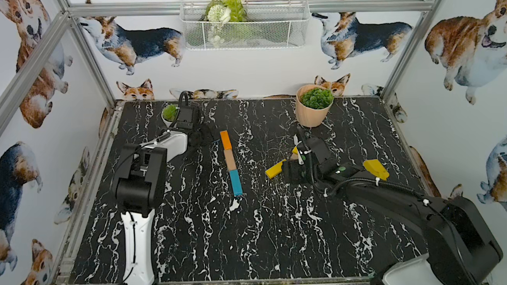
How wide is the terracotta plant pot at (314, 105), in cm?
13.4
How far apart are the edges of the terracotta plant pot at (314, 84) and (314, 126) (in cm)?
16.2
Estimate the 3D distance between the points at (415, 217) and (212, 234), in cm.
57.2
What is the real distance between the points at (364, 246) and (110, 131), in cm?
99.8
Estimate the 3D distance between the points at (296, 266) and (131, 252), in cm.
46.1
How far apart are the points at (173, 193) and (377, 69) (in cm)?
93.0
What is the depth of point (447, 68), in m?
0.932
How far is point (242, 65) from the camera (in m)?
1.140
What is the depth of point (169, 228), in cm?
89.3
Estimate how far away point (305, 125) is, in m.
1.139
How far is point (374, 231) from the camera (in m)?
0.880
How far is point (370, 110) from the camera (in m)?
1.209
